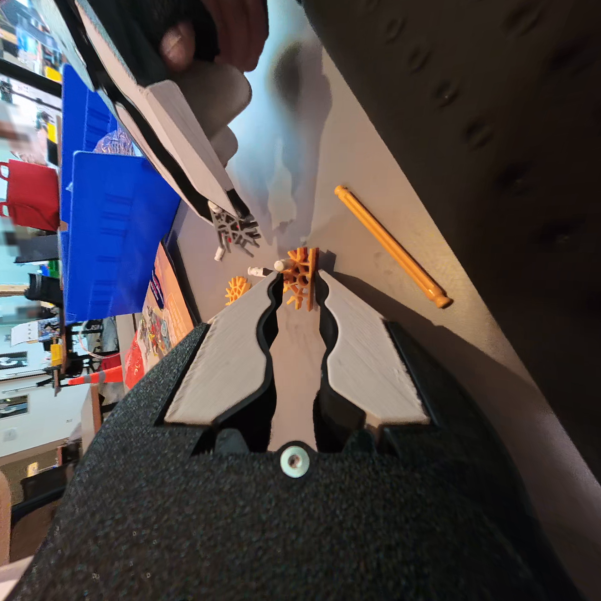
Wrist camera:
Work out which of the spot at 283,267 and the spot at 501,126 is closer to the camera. the spot at 501,126
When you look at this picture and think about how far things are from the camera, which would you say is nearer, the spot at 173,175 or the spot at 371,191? the spot at 371,191
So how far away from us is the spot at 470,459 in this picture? 5.5 cm
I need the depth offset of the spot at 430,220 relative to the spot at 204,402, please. 4.7 cm
